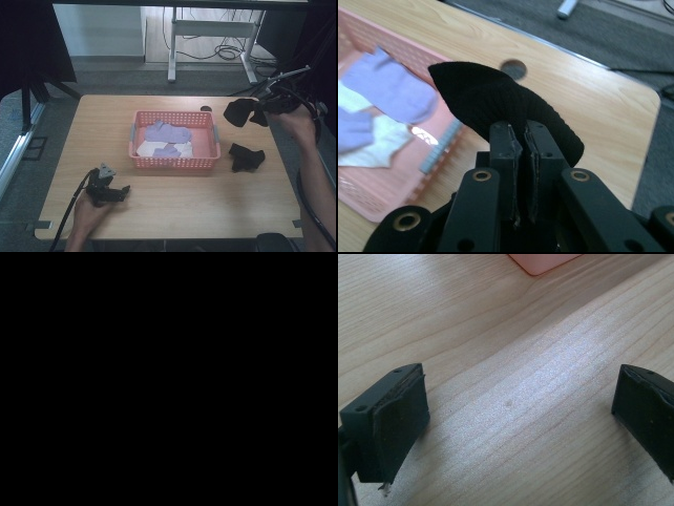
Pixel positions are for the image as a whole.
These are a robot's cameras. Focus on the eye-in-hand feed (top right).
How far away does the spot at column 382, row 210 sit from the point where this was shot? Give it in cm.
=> about 29 cm
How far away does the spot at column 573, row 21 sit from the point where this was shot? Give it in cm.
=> about 133 cm
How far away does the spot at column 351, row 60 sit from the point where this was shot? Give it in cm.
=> about 40 cm
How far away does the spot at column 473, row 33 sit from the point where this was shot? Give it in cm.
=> about 44 cm
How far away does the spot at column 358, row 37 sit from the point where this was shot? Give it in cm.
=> about 38 cm
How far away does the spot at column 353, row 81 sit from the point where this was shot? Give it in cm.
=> about 37 cm
